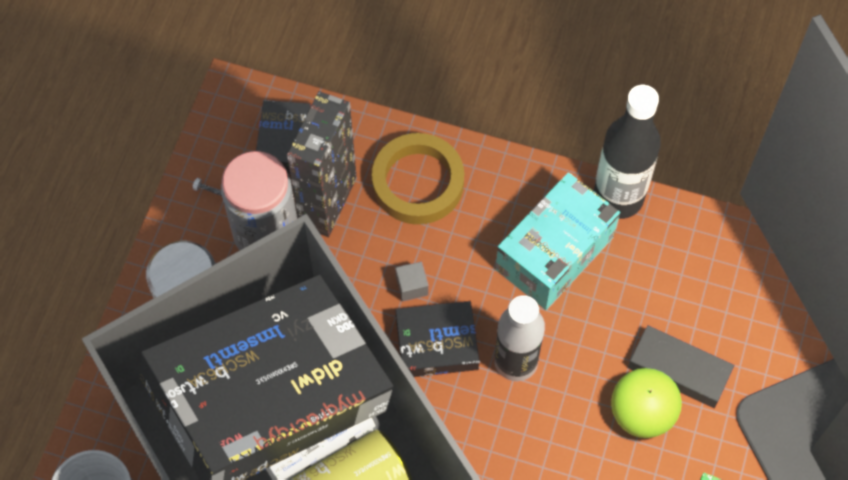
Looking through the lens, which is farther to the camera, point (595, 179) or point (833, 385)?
point (595, 179)

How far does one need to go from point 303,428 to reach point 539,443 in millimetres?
312

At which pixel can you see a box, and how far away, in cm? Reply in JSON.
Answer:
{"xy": [437, 338], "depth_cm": 175.1}

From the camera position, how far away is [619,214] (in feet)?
5.817

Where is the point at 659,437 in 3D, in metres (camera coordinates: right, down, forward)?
(0.255, 0.214, 1.733)

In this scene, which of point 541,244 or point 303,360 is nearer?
point 303,360

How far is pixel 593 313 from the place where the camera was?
1.792 metres

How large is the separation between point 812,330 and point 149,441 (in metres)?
0.741

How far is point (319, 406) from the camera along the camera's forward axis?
1.553 meters

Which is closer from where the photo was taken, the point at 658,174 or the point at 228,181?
the point at 228,181

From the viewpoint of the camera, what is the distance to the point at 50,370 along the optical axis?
2656 mm

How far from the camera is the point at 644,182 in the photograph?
5.791 ft

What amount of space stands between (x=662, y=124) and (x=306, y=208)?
1211mm

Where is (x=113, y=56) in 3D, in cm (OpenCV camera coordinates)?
(-56.3, -33.3, 290.0)

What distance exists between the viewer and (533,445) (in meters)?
1.730

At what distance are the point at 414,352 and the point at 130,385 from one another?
31.3 cm

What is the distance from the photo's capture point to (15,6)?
294.4 cm

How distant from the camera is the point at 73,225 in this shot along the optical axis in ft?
9.065
